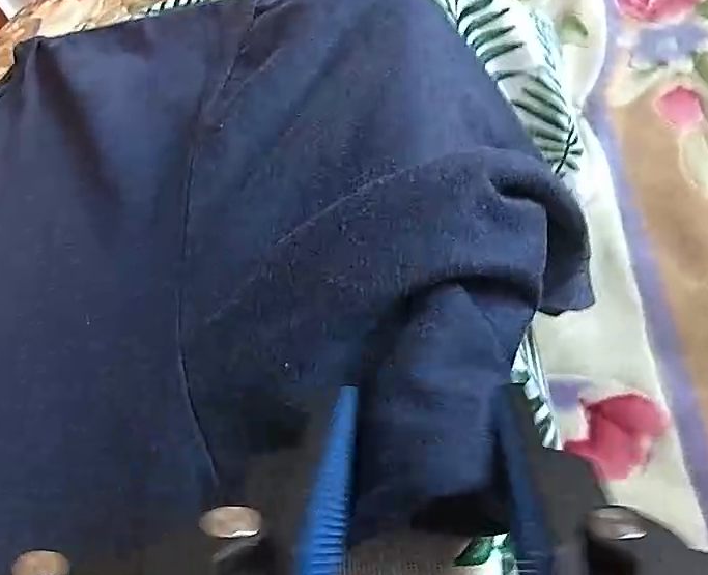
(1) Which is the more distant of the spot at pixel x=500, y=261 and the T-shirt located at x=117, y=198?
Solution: the T-shirt located at x=117, y=198
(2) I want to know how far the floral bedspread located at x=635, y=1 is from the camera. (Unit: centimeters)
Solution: 57.2 cm
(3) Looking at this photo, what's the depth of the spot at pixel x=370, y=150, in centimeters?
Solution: 17.6 cm
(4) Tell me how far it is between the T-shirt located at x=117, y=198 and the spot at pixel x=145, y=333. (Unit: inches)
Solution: 2.5 in
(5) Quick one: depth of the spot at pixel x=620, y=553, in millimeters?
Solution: 72 mm
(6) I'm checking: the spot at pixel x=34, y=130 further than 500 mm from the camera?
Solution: no
